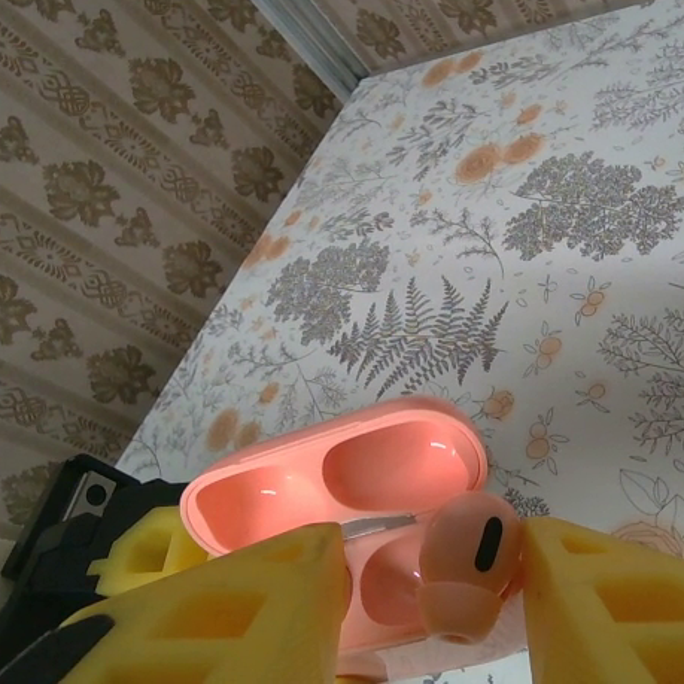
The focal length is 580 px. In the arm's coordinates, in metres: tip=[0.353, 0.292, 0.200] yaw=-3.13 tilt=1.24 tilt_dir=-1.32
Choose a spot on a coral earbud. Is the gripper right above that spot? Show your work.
Coral earbud: pixel (470, 553)
Where the gripper would land: (430, 547)
Gap right in the picture ≈ 0.008 m
Gap up in the picture ≈ -0.003 m
Picture right, in the arm's axes = (cos(yaw), sin(yaw)) = (cos(-3.13), sin(-3.13)) = (-1.000, -0.012)
Picture up, in the arm's axes = (-sin(yaw), cos(yaw)) = (0.012, -1.000)
Move = gap right × picture right + gap up × picture up = 0.008 × (-1.000, -0.012) + (-0.003) × (0.012, -1.000) = (-0.008, 0.003) m
Target = tip + move = (0.353, 0.292) + (-0.008, 0.003) = (0.345, 0.295) m
Length of the move = √((-0.008)² + 0.003²) = 0.009 m
Lined up (within 0.02 m)? 0.009 < 0.02, so yes
